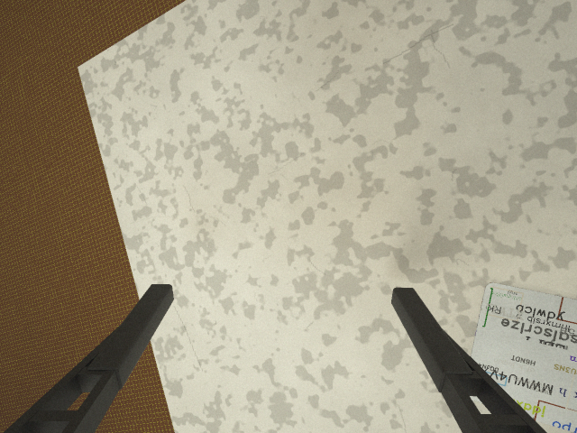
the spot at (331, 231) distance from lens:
5.9 inches
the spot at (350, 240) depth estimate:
5.8 inches
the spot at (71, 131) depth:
48.8 inches
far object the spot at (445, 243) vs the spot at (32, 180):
the spot at (32, 180)
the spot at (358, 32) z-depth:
5.7 inches
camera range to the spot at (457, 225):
5.3 inches
